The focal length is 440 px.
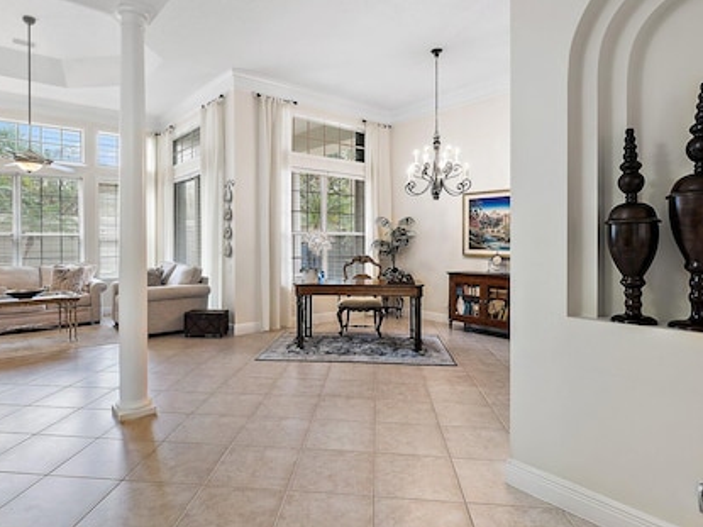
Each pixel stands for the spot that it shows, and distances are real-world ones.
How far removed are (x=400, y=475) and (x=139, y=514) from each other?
4.08ft

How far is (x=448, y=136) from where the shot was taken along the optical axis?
656 centimetres

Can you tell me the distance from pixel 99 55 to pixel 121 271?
3.79 meters

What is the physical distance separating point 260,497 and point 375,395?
1.55 metres

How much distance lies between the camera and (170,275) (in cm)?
651

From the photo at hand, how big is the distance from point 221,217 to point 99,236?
8.96 feet

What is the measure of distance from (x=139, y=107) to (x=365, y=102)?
428 cm

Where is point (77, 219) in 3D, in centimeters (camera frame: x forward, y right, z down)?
(697, -452, -73)

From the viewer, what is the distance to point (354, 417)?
10.1 feet

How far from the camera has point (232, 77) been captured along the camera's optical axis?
545 centimetres

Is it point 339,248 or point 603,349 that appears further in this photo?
point 339,248

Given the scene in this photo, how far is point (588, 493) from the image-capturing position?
6.62 feet

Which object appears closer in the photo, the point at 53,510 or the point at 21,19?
the point at 53,510

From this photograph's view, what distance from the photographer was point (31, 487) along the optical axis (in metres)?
2.13

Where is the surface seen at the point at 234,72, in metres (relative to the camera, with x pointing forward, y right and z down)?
(5.40, -1.50, -2.44)

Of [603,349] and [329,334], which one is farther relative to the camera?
[329,334]

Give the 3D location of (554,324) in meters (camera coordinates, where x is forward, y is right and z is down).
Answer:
(2.10, 0.92, 0.27)

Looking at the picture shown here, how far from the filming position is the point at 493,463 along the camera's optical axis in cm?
249

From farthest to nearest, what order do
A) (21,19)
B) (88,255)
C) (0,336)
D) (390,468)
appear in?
1. (88,255)
2. (0,336)
3. (21,19)
4. (390,468)

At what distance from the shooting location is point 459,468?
243 centimetres

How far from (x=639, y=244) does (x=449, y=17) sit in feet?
10.6

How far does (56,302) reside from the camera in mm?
5253

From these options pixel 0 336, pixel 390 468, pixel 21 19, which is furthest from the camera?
pixel 0 336
